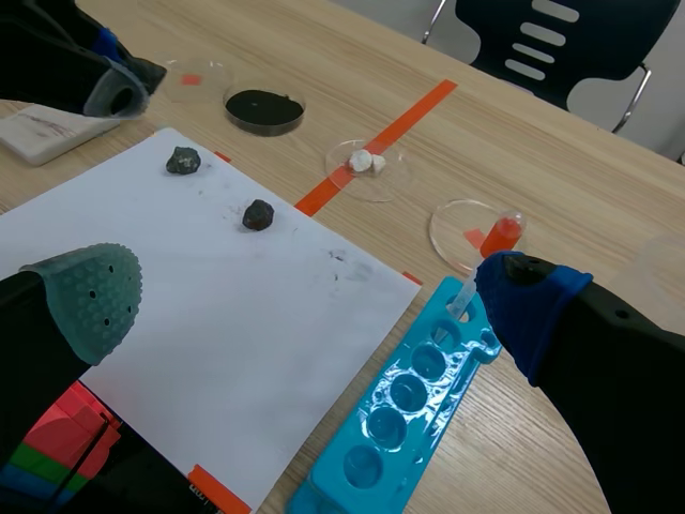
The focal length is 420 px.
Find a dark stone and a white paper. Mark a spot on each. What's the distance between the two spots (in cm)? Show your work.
Dark stone: pixel (258, 218), depth ≈ 35.3 cm
White paper: pixel (258, 326), depth ≈ 30.9 cm
Gap across the image ≈ 8.3 cm
Depth gap = 35.3 - 30.9 = 4.4 cm
Total distance = sqrt(gap across the image^2 + depth gap^2) = sqrt(8.3^2 + 4.4^2) = 9.4 cm
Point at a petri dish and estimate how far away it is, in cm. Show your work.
Pixel: (264, 107)
Edges: (224, 107), (305, 107)
Apparent span = 305 - 224 = 81 px
Real span ≈ 8.9 cm
Depth = focal length * real span / apparent span = 420 * 8.9 / 81 = 46.1 cm
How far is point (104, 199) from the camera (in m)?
0.355
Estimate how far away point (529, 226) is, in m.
0.419
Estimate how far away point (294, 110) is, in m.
0.469
